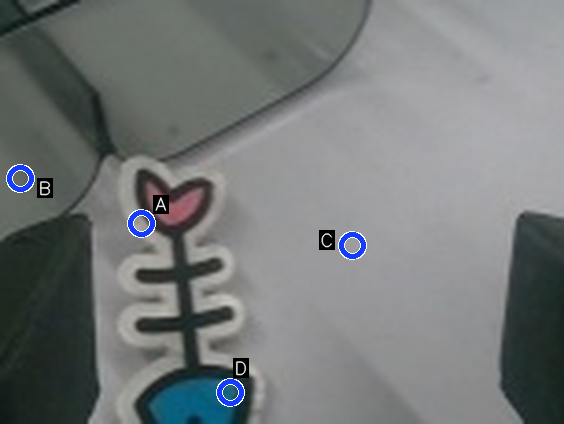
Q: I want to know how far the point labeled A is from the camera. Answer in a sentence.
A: The point labeled A is at a depth of 13.4 cm.
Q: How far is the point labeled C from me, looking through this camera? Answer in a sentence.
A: The camera sees the point labeled C at a depth of 14.5 cm.
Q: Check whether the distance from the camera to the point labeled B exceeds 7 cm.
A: yep
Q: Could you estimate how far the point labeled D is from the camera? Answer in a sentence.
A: The camera sees the point labeled D at a depth of 12.3 cm.
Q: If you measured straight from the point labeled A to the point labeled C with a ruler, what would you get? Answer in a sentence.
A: The 3D distance between the point labeled A and the point labeled C comes to 3.8 cm.
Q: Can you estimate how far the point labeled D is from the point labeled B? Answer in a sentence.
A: The Euclidean distance from the point labeled B to the point labeled D measures 4.9 cm.
